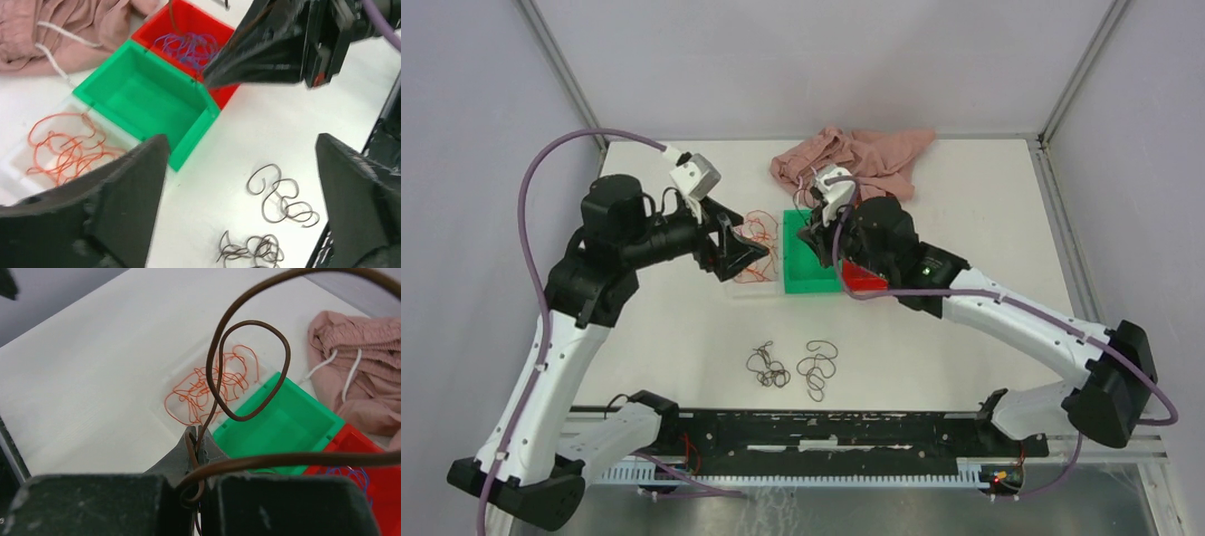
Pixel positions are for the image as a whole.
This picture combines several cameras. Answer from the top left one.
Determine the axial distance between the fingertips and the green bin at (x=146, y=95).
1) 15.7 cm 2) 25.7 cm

2

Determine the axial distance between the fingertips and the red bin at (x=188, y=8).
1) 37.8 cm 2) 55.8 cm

1

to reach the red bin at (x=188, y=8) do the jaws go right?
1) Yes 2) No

2

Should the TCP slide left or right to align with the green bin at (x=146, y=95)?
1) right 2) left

2

